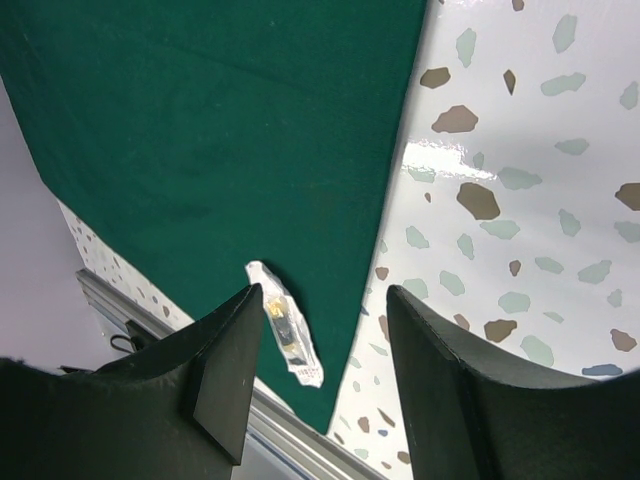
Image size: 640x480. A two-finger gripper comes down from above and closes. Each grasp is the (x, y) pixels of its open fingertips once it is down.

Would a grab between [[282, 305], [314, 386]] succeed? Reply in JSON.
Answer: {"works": false, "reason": "finger_hits_object"}

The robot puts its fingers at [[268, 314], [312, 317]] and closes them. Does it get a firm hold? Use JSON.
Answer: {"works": true}

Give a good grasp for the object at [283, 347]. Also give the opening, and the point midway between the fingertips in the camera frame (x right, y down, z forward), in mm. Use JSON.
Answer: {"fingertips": [[266, 318], [320, 324]], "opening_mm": 69, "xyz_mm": [-30, 62, 323]}

